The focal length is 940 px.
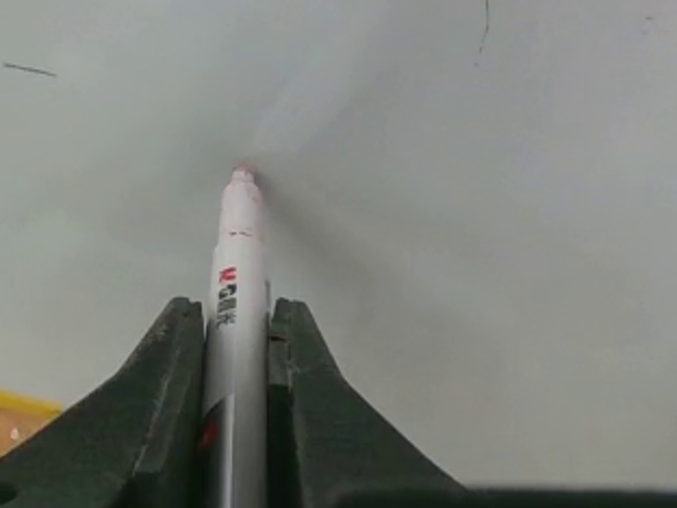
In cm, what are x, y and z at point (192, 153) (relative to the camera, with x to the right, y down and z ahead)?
(-3.0, -2.1, 18.9)

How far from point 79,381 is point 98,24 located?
104 mm

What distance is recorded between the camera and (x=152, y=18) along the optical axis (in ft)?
0.56

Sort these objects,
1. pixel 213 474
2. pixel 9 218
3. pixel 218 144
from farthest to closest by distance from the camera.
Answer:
1. pixel 9 218
2. pixel 218 144
3. pixel 213 474

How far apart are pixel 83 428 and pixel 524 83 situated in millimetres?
106

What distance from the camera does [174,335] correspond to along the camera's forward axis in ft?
0.41

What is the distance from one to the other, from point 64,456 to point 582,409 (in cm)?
15.2

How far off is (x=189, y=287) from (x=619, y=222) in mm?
94

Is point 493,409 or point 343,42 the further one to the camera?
point 493,409

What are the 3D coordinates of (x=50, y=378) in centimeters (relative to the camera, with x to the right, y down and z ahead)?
(-7.6, 3.2, 24.2)

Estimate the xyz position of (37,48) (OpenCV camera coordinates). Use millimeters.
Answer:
(-60, -41, 179)

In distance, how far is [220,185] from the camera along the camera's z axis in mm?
193

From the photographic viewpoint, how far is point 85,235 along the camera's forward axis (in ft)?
0.68

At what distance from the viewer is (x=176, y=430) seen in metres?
0.10

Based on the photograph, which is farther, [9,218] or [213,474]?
[9,218]

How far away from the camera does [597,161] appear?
174mm

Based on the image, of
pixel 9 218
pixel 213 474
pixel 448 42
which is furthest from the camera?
pixel 9 218

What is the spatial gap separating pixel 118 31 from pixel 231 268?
56 millimetres

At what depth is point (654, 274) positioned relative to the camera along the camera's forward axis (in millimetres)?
187

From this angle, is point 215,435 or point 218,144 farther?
point 218,144

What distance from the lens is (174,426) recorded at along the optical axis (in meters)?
0.10

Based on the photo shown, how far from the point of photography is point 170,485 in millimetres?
90
